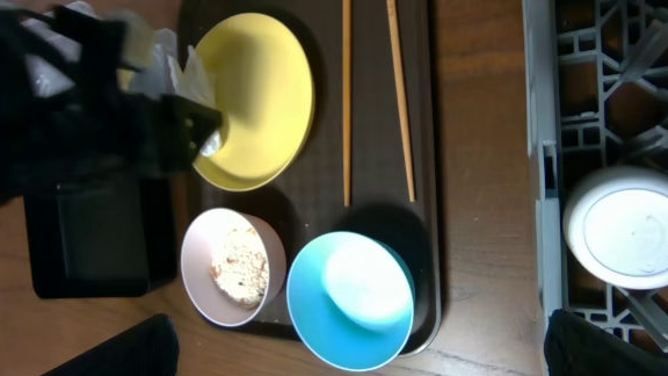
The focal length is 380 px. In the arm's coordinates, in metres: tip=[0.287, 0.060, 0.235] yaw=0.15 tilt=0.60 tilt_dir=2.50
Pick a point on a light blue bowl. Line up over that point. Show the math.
Light blue bowl: at (355, 346)
Where the gripper would land: (481, 245)
Offset right in the image ≈ -0.107 m
Offset up in the image ≈ -0.097 m
Image right, in the arm's axes = (cos(yaw), sin(yaw)) = (cos(0.15), sin(0.15)) = (0.989, 0.149)
Image up, in the arm's axes = (-sin(yaw), cos(yaw)) = (-0.149, 0.989)
Move = offset right * image right + offset up * image up = -0.107 * (0.989, 0.149) + (-0.097) * (-0.149, 0.989) = (-0.091, -0.112) m
Goal = tip + move = (0.287, 0.060) + (-0.091, -0.112) = (0.196, -0.052) m
Distance to move = sqrt((-0.091)^2 + (-0.112)^2) = 0.144 m
Lined up before moving (within 0.02 m)? 0.144 >= 0.02, so no
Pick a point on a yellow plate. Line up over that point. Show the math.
Yellow plate: at (249, 50)
Where the gripper would land: (481, 245)
Offset right in the image ≈ -0.238 m
Offset up in the image ≈ 0.197 m
Image right, in the arm's axes = (cos(yaw), sin(yaw)) = (cos(0.15), sin(0.15)) = (0.989, 0.149)
Image up, in the arm's axes = (-sin(yaw), cos(yaw)) = (-0.149, 0.989)
Move = offset right * image right + offset up * image up = -0.238 * (0.989, 0.149) + 0.197 * (-0.149, 0.989) = (-0.265, 0.159) m
Goal = tip + move = (0.287, 0.060) + (-0.265, 0.159) = (0.022, 0.219) m
Distance to move = sqrt((-0.265)^2 + 0.159^2) = 0.309 m
Lined up before moving (within 0.02 m)? 0.309 >= 0.02, so no
